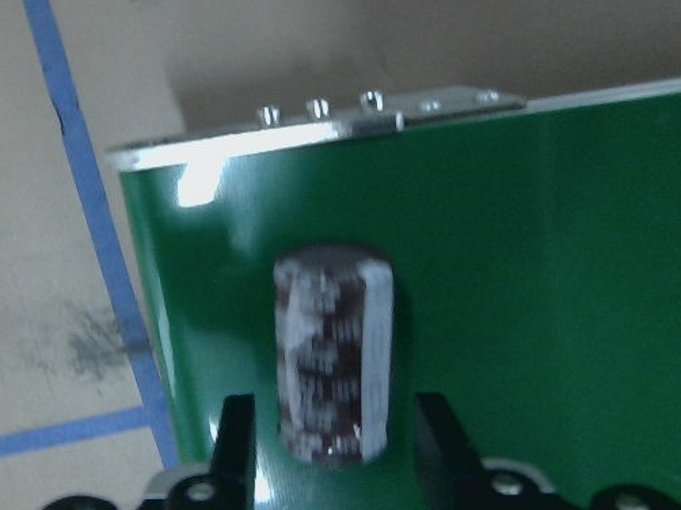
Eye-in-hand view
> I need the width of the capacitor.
32 millimeters
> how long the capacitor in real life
65 millimeters
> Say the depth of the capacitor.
170 millimeters
